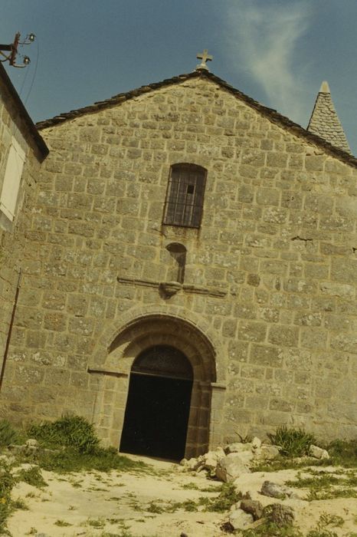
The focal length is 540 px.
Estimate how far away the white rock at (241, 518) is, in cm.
557.4
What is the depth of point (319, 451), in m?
9.32
